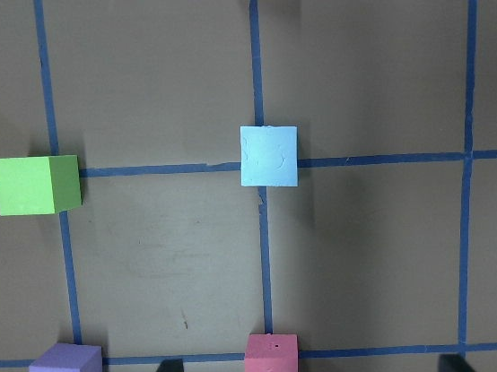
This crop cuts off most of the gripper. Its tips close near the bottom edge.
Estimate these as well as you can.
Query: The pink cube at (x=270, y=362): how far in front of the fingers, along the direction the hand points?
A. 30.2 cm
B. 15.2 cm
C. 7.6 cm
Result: A
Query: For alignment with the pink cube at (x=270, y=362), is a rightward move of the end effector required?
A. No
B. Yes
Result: A
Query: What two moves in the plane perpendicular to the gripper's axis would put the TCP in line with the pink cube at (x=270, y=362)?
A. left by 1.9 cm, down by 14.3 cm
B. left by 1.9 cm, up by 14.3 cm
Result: A
